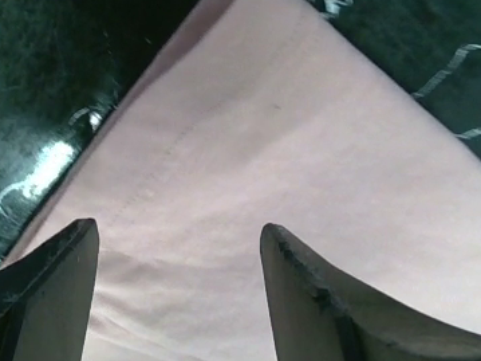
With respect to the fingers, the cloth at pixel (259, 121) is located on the right.
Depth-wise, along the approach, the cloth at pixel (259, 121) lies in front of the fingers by 1.5 inches.
